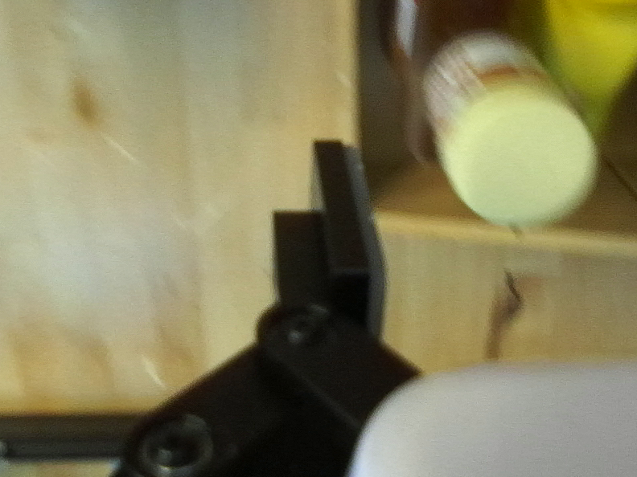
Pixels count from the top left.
Determine whether the leaning cream-lidded jar at 519,155 is located at a distance greater than 10 centimeters from the camera. -> yes
Check whether the distance from the camera to the point at 2,97 exceeds 70 centimeters. -> no
What's the depth to the point at 373,4, in cm? -> 34.6
Find the distance between the point at 482,466 and the camera. Give it in cm. -> 8.4
please estimate depth for the point at 463,413
Give it in cm. -> 9.1
